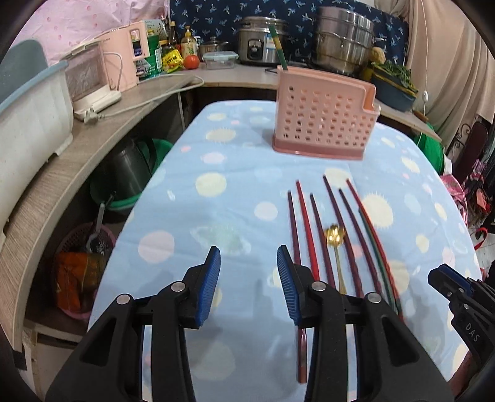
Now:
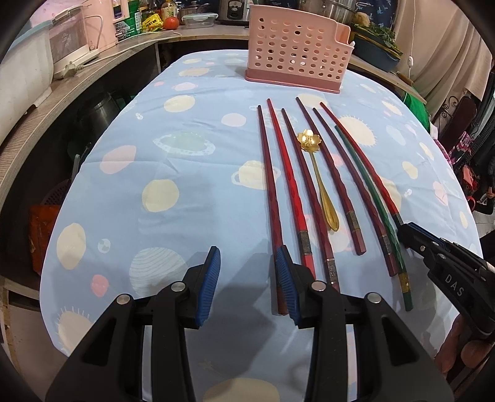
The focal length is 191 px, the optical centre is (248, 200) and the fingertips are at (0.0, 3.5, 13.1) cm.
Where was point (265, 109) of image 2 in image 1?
[295, 194]
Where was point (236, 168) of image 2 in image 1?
[271, 270]
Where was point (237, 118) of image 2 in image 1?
[269, 209]
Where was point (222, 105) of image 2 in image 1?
[254, 190]
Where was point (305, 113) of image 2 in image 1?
[331, 198]
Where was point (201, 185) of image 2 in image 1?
[241, 286]
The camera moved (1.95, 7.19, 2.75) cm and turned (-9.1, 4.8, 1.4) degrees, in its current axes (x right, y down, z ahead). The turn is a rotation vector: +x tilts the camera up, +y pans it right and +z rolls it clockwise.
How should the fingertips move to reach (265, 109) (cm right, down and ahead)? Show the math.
In image 1: (295, 194)
Lens distortion: too large to triangulate
Depth by eye ~ 23.4 cm
Right of the camera ~ 2.3 cm
Down from the camera ~ -12.3 cm
From the fingertips = (right, down, depth) - fingertips = (2.3, -12.3, 23.4) - (0.0, 3.5, 13.1) = (2.3, -15.8, 10.3) cm
Would closing now pinch that exact spot? no
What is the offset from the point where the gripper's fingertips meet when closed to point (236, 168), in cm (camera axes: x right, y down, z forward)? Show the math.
In image 1: (271, 270)
Lens distortion: small
Corrected for the turn = (271, 270) rotated by (9.1, -4.8, -1.4) degrees = (255, 237)
Shift in y = 237 - 168 = 69 px
Pixels from centre = 237 - 200 = 37 px
Depth = (focal length * move down - pixels from centre * move ahead) / shift = (191 * 7.19 - 37 * 2.75) / 69 = (1373.29 - 101.75) / 69 = 1271.54 / 69 = 18.4 cm
Right of the camera = (x - centre x) * depth / focal length = (236 - 248) * 18.4 / 191 = -1.2 cm
Down from the camera = (y - centre y) * depth / focal length = (168 - 200) * 18.4 / 191 = -3.1 cm
From the fingertips = (right, down, depth) - fingertips = (-1.2, -3.1, 18.4) - (0.0, 3.5, 13.1) = (-1.2, -6.6, 5.3) cm
Would closing now pinch that exact spot? no
